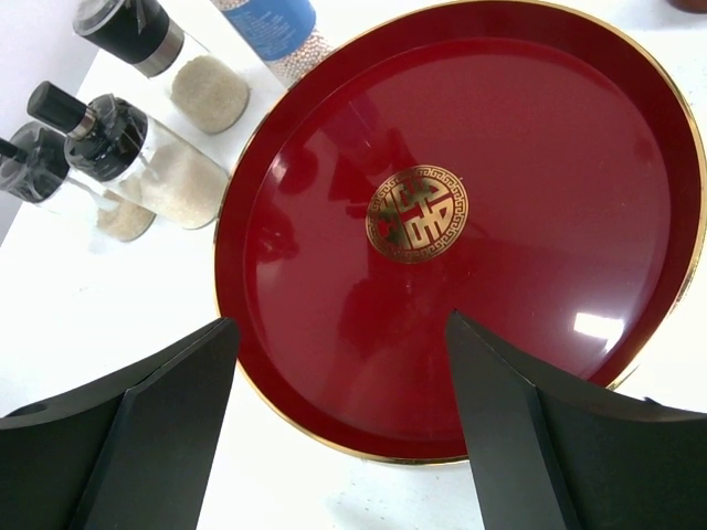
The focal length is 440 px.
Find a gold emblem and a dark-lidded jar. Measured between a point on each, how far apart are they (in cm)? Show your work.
Gold emblem: at (418, 209), depth ≈ 28.7 cm
Dark-lidded jar: at (116, 144), depth ≈ 29.2 cm
Offset across the image ≈ 20.8 cm
Depth offset = 29.2 - 28.7 = 0.5 cm
Total distance = √(offset across the image² + depth offset²) = √(20.8² + 0.5²) = 20.8 cm
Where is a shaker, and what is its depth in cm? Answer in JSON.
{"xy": [134, 30], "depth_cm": 30.9}
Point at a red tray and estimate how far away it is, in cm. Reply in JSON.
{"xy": [492, 160], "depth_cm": 27.5}
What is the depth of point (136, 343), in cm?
37.0
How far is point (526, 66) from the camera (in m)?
0.284
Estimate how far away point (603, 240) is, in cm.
23.0
